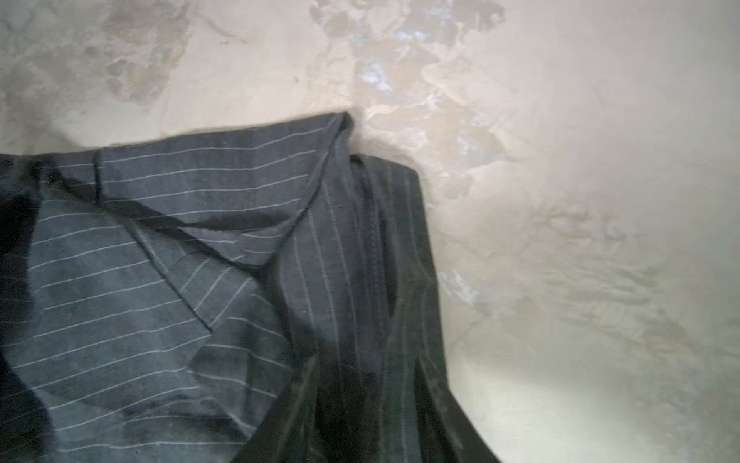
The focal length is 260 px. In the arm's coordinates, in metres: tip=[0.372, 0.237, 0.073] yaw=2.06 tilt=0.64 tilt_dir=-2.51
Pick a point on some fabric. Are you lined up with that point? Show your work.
Fabric: pixel (204, 257)
Spot straight below the gripper: (371, 344)
Offset right in the image ≈ -0.089 m
Offset up in the image ≈ 0.044 m
Image right, in the arm's axes = (cos(yaw), sin(yaw)) = (cos(2.06), sin(2.06)) = (-0.470, 0.883)
Image up, in the arm's axes = (-sin(yaw), cos(yaw)) = (-0.883, -0.470)
Move = offset right × image right + offset up × image up = -0.089 × (-0.470, 0.883) + 0.044 × (-0.883, -0.470) = (0.003, -0.099) m
Target = tip + move = (0.372, 0.237) + (0.003, -0.099) = (0.375, 0.138) m
Length of the move = √(0.003² + (-0.099)²) = 0.099 m
Lined up (within 0.02 m)? 0.099 ≥ 0.02, so no
